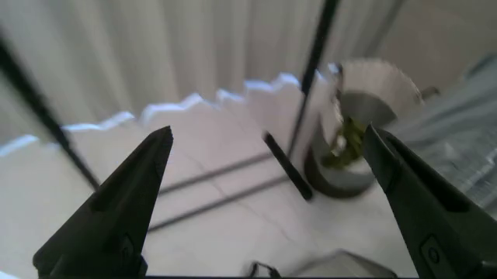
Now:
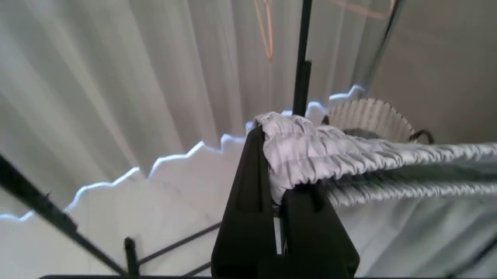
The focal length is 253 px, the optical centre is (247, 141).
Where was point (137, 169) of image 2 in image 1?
[129, 114]
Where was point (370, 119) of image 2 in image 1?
[377, 84]
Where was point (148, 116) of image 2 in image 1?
[147, 56]
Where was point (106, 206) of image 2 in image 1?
[92, 147]
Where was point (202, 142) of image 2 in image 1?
[198, 95]
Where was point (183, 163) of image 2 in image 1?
[180, 115]
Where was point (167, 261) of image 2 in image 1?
[157, 204]
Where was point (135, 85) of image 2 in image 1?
[138, 16]
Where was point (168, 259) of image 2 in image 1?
[158, 202]
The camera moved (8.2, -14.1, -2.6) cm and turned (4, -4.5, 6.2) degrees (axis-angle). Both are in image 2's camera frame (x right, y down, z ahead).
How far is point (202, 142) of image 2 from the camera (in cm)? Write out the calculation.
Match in image 1: (198, 95)
Lens distortion: small
Corrected for the turn = (198, 95) rotated by (-4, 4.5, -6.2) degrees = (215, 118)
Disparity in y = 118 - 142 = -24 px
Pixels from centre = 118 - 141 = -23 px
Depth = (focal length * move down - pixels from centre * move ahead) / disparity = (253 * (-14.1) - (-23) * (-2.6)) / (-24) = (-3567.3 - 59.8) / (-24) = -3627.1 / (-24) = 151.1 cm
